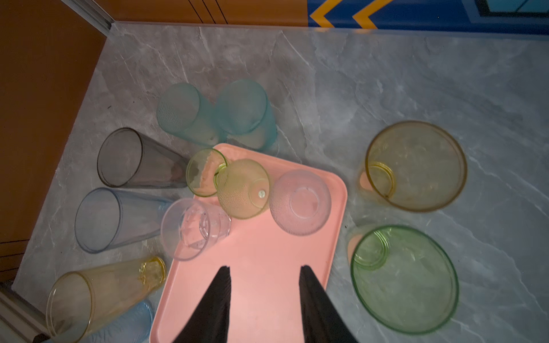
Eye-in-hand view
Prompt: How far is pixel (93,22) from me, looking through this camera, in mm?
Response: 558mm

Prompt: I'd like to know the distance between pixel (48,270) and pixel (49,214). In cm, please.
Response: 12.6cm

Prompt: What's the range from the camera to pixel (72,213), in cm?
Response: 46.7cm

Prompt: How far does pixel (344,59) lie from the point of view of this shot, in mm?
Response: 365mm

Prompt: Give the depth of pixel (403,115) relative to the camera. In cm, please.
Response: 32.2cm

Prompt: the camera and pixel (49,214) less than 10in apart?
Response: no

